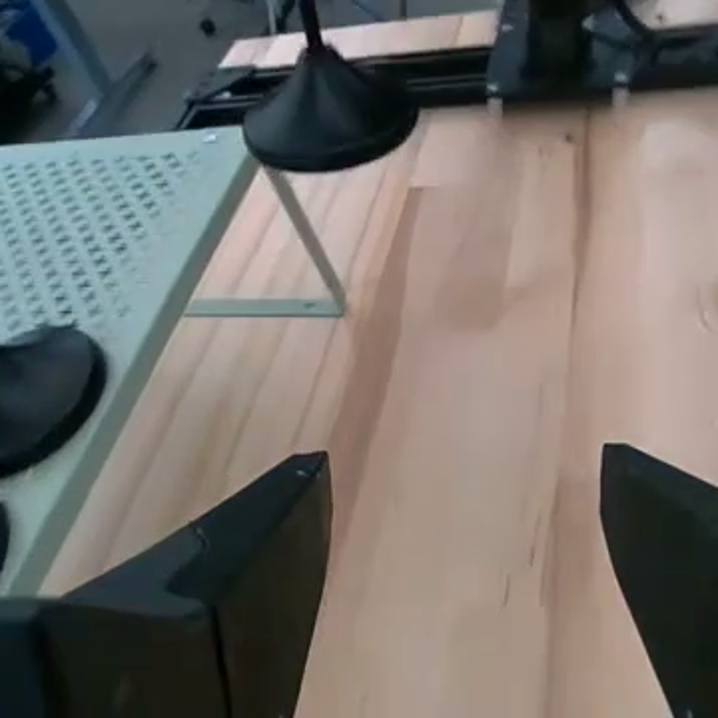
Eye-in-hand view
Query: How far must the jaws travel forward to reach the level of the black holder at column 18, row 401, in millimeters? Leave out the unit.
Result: 115
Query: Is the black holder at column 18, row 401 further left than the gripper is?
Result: Yep.
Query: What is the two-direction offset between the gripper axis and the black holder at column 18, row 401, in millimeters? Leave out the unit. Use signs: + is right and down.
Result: -151, 35
